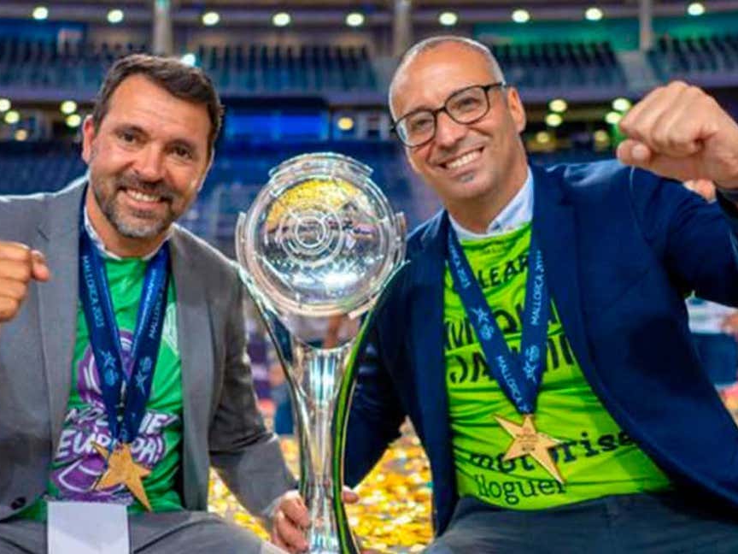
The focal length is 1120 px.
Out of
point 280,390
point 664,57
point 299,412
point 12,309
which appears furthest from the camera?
point 664,57

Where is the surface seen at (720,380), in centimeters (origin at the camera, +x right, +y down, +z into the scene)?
(211, 62, 678)

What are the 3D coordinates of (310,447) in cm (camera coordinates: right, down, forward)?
(-9, 27, 175)

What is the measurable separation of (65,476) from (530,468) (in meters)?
0.81

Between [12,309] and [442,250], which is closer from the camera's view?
[12,309]

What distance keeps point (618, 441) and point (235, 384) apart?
2.45 feet

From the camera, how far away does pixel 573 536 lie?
74.6 inches

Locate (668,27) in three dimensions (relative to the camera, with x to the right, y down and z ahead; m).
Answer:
(6.61, -5.50, 24.87)

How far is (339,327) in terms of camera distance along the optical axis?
174 cm

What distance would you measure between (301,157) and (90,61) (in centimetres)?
2264

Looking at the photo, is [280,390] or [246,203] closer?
[280,390]

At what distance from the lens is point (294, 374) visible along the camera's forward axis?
1.76 m

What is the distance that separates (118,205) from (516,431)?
31.3 inches

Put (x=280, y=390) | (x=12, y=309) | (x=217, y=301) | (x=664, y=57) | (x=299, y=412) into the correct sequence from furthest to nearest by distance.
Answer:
(x=664, y=57) → (x=280, y=390) → (x=217, y=301) → (x=299, y=412) → (x=12, y=309)

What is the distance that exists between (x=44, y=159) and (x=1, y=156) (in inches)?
34.5

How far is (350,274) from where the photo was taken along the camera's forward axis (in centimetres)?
174

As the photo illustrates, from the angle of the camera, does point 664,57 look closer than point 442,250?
No

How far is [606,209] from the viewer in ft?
6.69

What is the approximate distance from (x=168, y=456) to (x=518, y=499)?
63cm

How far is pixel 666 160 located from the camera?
4.88 ft

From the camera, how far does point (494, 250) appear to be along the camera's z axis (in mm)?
2090

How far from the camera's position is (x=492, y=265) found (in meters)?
2.08

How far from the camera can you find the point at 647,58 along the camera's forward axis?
934 inches
